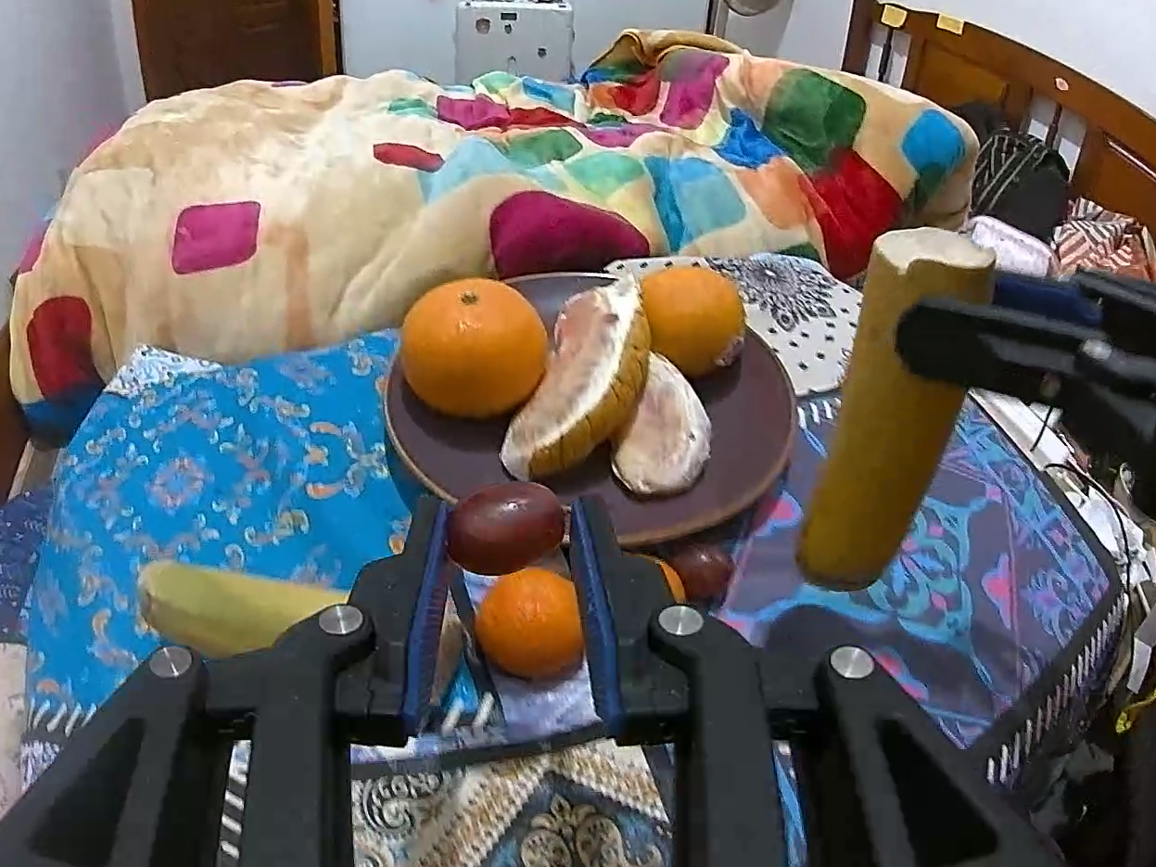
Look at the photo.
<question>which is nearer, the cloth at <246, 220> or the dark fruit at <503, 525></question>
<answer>the dark fruit</answer>
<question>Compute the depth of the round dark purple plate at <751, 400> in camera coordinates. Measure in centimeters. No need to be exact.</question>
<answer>approximately 26 centimeters</answer>
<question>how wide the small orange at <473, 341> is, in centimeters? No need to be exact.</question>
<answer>approximately 6 centimeters</answer>
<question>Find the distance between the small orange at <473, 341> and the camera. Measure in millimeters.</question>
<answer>approximately 237 millimeters</answer>
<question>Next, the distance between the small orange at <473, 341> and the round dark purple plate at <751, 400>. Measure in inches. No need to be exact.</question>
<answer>approximately 5 inches</answer>
